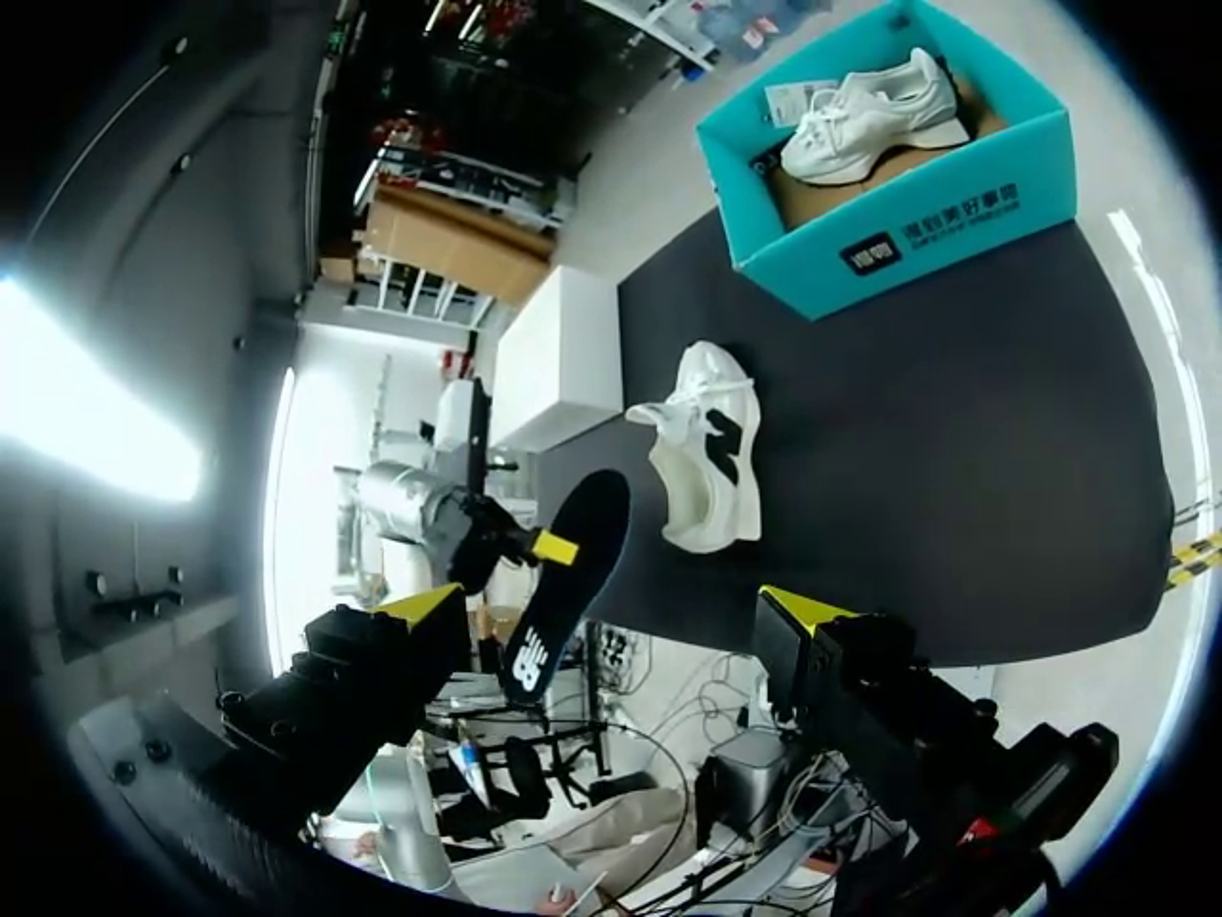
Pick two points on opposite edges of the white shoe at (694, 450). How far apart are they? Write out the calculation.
True size ~ 14.1 cm
Edge pixels: (654, 464), (756, 431)
Apparent size = sqrt((756 - 654)**2 + (464 - 431)**2) = 107 px
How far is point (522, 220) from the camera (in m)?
3.23
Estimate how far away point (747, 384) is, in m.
0.51
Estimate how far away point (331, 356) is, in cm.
406.4
